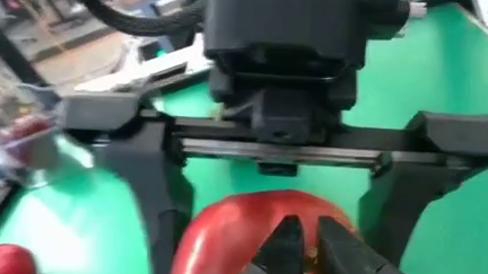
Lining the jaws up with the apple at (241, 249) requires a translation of 2.2 cm to the left and 1.3 cm down.
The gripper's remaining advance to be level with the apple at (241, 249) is 1.3 cm.
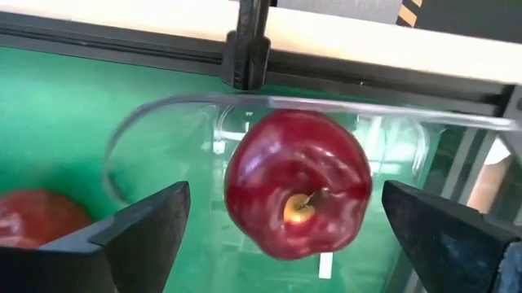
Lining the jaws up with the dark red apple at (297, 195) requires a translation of 0.2 cm to the right and 0.4 cm down.
